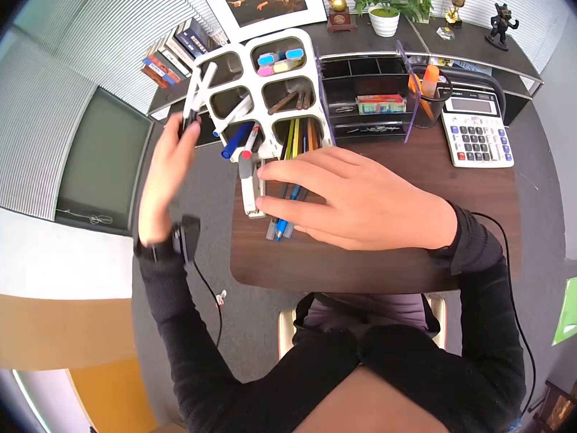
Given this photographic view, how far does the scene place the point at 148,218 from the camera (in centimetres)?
23.6

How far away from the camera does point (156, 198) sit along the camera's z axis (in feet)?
0.75

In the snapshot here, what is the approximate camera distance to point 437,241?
0.17 meters

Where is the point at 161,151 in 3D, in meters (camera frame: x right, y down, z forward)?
(-0.153, -0.077, 0.226)

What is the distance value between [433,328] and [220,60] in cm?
85.2

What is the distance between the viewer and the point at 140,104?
1528mm

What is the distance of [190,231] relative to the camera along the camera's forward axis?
287 mm

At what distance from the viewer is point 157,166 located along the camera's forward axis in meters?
0.23

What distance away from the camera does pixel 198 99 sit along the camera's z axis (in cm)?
24.2

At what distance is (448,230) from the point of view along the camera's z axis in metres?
0.17

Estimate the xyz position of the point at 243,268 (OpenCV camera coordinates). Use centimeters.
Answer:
(-8.8, 10.0, 41.5)

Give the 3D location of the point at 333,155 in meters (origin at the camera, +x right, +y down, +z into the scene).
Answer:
(0.036, -0.048, 0.168)

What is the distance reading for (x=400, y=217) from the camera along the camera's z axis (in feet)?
0.51

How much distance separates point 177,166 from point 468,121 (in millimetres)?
491

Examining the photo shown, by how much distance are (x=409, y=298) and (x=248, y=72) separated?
0.60 m

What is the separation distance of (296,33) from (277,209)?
267 millimetres
